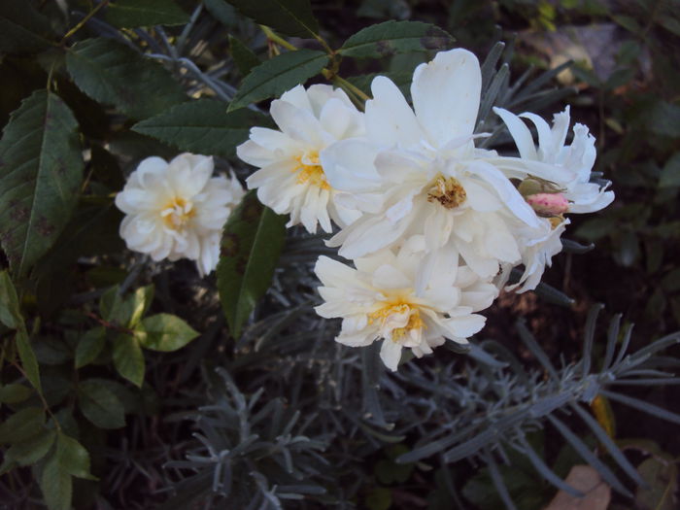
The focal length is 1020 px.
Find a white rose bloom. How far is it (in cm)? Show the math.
Location: (426, 172)
Endpoints: (384, 77), (485, 277)
Size in the image = √((485 − 384)² + (277 − 77)²) = 224 px
True size ≈ 5.0 cm
Distance = focal length × true size / size in the image = 1020 × 5.0 / 224 = 22.8 cm
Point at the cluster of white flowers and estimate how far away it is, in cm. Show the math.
Location: (421, 200)
Endpoints: (252, 177), (604, 206)
Size in the image = √((604 − 252)² + (206 − 177)²) = 353 px
True size ≈ 8.2 cm
Distance = focal length × true size / size in the image = 1020 × 8.2 / 353 = 23.7 cm
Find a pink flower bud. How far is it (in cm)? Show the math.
Location: (548, 203)
Endpoints: (525, 198), (568, 206)
Size in the image = √((568 − 525)² + (206 − 198)²) = 44 px
True size ≈ 1.0 cm
Distance = focal length × true size / size in the image = 1020 × 1.0 / 44 = 23.2 cm
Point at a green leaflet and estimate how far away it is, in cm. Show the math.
Location: (249, 259)
Endpoints: (231, 333), (255, 193)
Size in the image = √((255 − 231)² + (333 − 193)²) = 142 px
True size ≈ 4.1 cm
Distance = focal length × true size / size in the image = 1020 × 4.1 / 142 = 29.5 cm
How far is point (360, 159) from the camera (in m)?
0.228
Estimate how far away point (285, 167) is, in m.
0.271
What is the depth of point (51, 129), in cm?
29.4
